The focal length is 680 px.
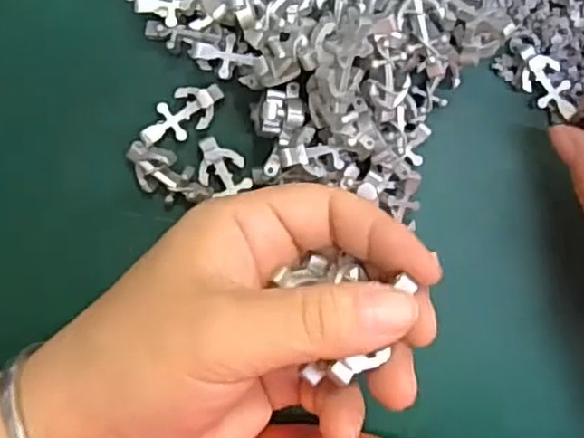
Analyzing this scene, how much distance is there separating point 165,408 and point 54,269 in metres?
0.117

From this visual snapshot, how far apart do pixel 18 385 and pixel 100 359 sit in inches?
1.20

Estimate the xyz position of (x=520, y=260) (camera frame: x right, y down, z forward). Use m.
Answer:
(0.099, 0.017, 0.291)

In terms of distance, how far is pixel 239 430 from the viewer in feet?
0.758

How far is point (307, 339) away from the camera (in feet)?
0.625

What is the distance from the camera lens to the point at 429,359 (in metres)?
0.292

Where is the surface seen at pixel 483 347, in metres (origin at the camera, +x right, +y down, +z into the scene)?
(0.082, 0.053, 0.293)

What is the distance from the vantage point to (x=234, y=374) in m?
0.191

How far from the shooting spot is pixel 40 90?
0.281m

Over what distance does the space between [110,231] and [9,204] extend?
4.3 cm

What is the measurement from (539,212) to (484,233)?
2.6 cm

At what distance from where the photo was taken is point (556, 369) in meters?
0.293

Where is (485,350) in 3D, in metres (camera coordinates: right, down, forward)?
(0.083, 0.054, 0.293)

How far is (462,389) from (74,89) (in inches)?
7.93

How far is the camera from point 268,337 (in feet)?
0.622

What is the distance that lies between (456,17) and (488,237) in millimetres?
97

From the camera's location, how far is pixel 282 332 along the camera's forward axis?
0.623ft

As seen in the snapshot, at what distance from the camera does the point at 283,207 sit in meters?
0.219
